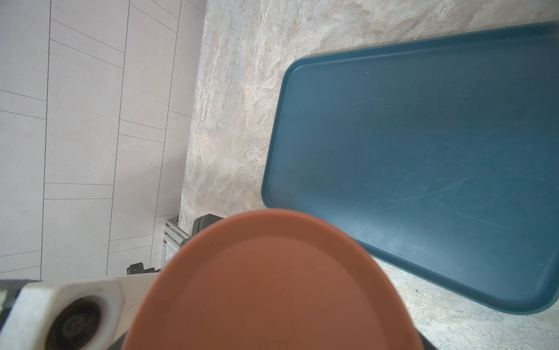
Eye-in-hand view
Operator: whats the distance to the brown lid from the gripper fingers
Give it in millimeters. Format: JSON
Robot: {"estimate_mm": 29}
